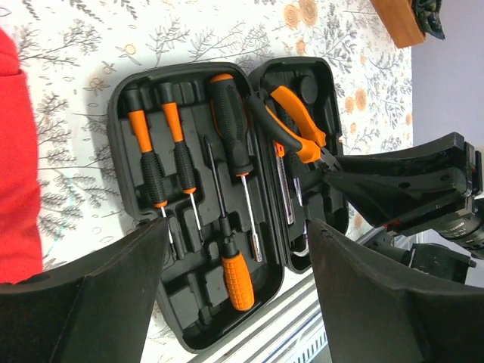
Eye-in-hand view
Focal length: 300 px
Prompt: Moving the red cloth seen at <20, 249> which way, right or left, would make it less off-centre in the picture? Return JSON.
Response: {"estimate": "right"}

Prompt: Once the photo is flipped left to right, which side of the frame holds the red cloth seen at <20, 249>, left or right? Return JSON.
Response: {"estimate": "right"}

